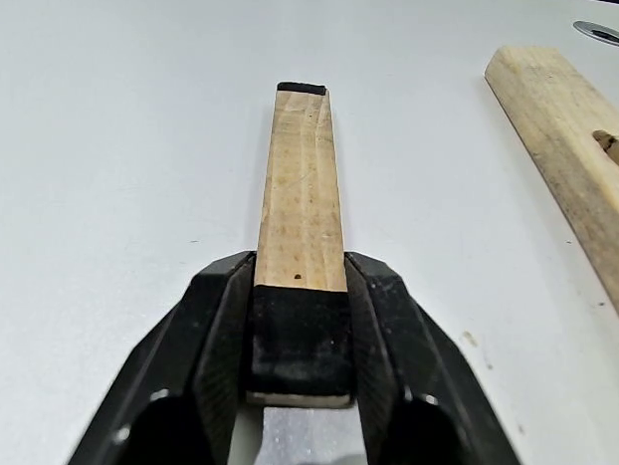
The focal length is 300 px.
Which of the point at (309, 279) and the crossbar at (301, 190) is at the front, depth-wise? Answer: I'd say the point at (309, 279).
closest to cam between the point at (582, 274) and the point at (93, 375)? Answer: The point at (93, 375) is the nearer one.
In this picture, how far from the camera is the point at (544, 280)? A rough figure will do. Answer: Roughly 114 mm.
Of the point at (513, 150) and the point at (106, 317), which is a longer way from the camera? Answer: I'd go with the point at (513, 150).
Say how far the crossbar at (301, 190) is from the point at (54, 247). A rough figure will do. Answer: Approximately 91 mm.
